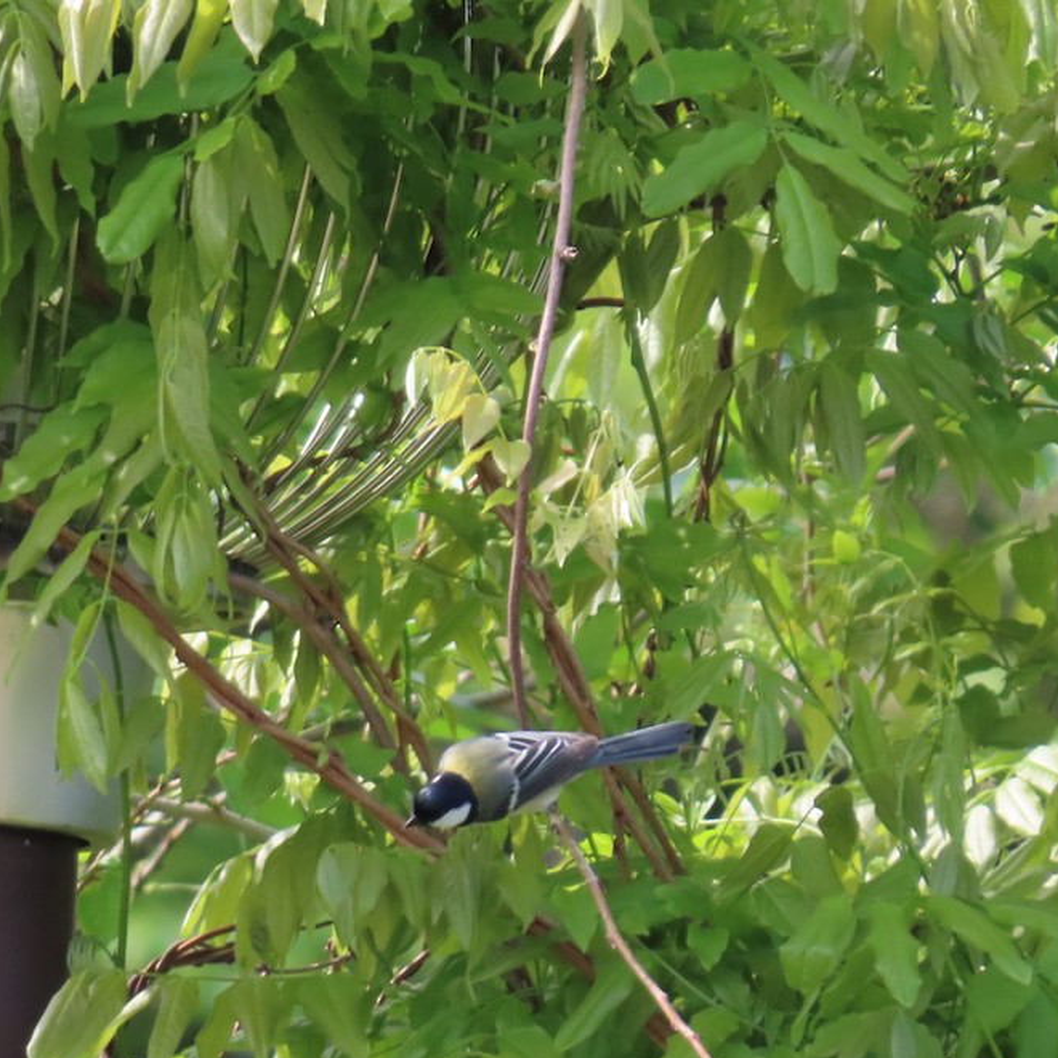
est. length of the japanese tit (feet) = 0.5
